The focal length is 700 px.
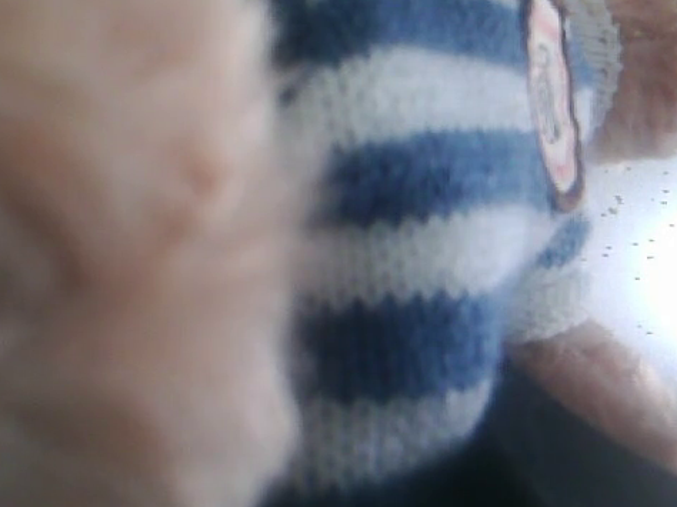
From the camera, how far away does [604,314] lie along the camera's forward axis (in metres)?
0.365

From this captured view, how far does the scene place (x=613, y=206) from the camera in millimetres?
371

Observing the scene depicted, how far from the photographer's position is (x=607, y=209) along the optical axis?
1.204 ft

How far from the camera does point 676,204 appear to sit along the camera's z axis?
1.343 ft

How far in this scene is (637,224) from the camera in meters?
0.384

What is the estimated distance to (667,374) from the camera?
0.399 meters

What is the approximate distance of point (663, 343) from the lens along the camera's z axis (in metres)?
0.397
